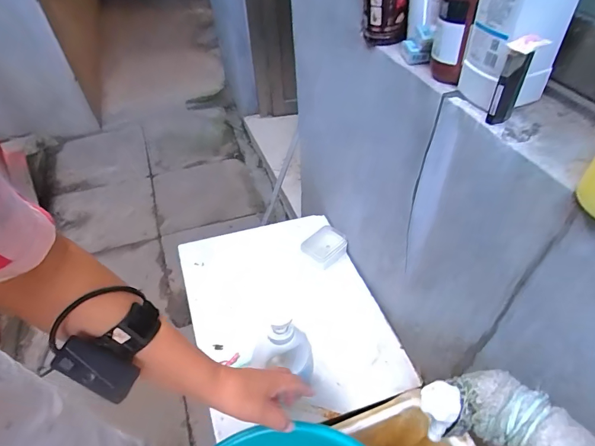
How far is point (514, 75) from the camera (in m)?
0.40
